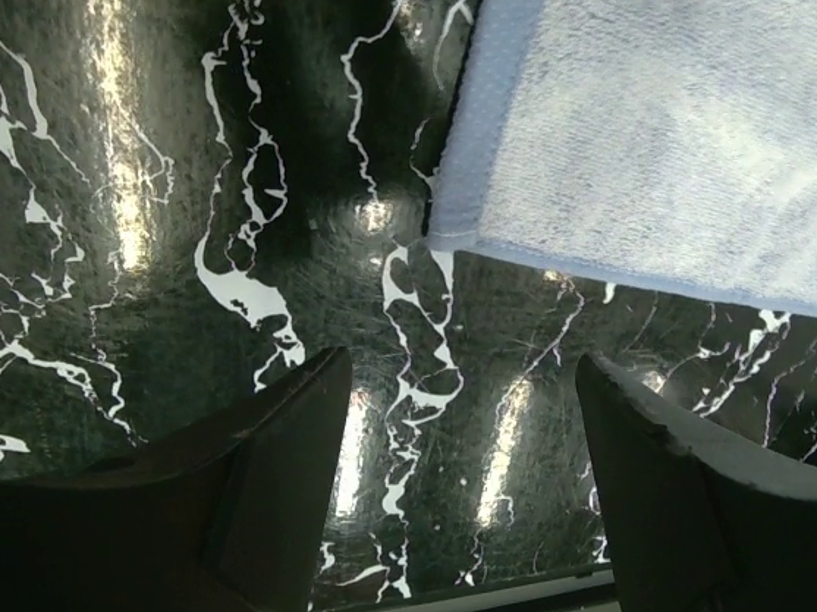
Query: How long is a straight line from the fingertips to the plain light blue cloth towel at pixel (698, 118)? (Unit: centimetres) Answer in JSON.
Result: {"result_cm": 11.5}
